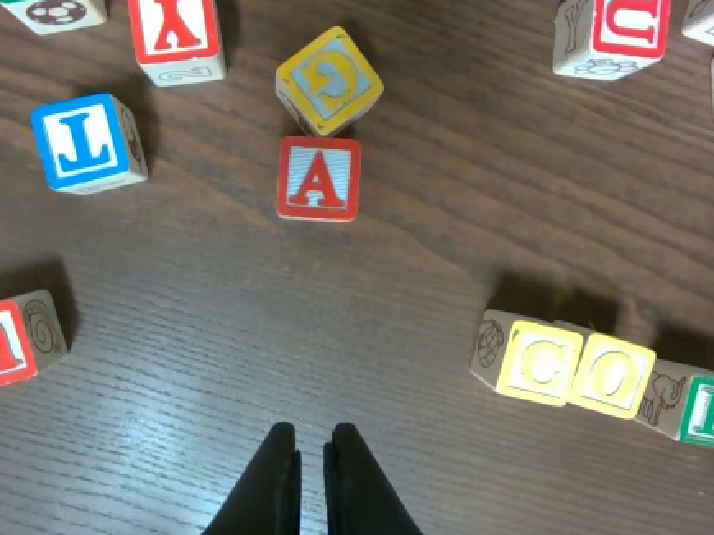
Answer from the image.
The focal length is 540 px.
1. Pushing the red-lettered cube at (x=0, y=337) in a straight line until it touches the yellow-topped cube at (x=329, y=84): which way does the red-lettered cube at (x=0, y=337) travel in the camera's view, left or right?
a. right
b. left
a. right
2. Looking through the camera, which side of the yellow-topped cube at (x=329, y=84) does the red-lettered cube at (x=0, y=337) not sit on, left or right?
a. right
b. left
a. right
